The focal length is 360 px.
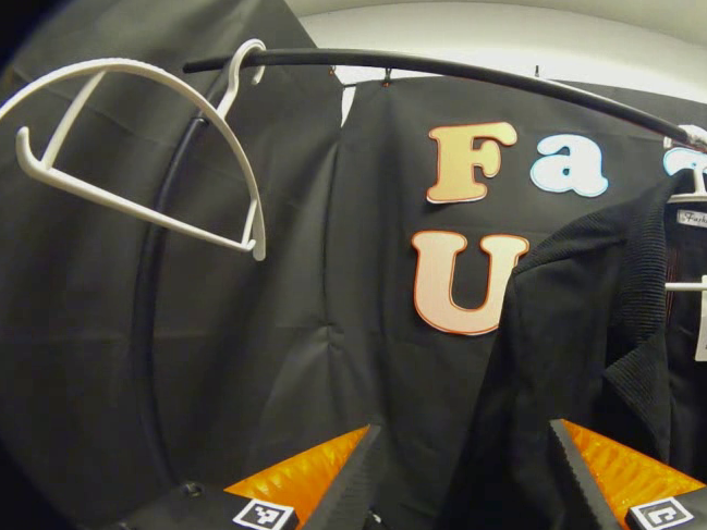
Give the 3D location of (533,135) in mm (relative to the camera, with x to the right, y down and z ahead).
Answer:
(530, -473, 911)

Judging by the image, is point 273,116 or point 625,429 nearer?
point 625,429

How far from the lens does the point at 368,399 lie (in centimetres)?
103.7

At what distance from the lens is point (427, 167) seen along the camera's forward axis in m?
1.05

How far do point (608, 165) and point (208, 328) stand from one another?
3.819ft

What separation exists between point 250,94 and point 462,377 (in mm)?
1053

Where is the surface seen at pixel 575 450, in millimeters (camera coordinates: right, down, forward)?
(75, 80, 92)

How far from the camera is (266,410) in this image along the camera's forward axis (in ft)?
2.80

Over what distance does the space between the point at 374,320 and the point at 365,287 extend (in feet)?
0.39

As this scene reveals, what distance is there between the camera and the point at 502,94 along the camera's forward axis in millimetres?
985

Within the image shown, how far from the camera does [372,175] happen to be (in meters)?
1.14

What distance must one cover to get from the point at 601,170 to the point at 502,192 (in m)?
0.32

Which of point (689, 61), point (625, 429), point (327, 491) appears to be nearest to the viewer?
point (327, 491)

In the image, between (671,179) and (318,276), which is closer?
(671,179)

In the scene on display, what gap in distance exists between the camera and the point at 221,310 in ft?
2.55

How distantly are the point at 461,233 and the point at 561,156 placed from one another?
1.363ft

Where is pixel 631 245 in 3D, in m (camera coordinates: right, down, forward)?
(0.239, -0.021, 0.233)

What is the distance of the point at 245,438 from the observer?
2.537ft

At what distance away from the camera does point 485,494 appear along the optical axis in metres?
0.26

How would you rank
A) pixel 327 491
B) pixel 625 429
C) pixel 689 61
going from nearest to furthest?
pixel 327 491 → pixel 625 429 → pixel 689 61

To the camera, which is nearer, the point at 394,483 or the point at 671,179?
the point at 671,179

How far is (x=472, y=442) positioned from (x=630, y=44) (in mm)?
2032

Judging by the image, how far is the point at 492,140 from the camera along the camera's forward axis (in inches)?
38.29
